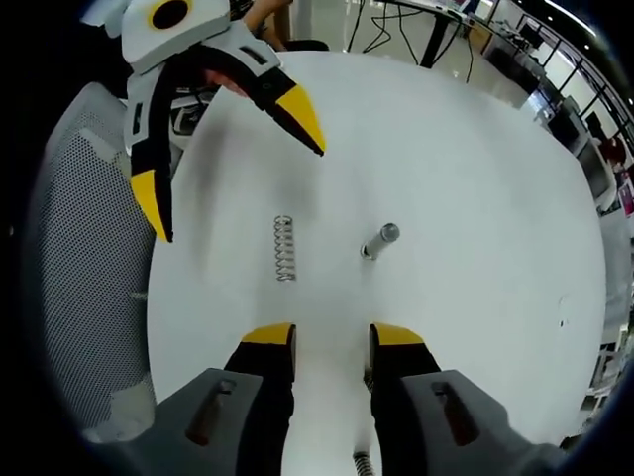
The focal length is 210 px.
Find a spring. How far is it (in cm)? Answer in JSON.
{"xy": [282, 223], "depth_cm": 17.8}
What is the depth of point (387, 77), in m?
0.256
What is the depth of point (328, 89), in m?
0.238
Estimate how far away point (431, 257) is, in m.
0.174
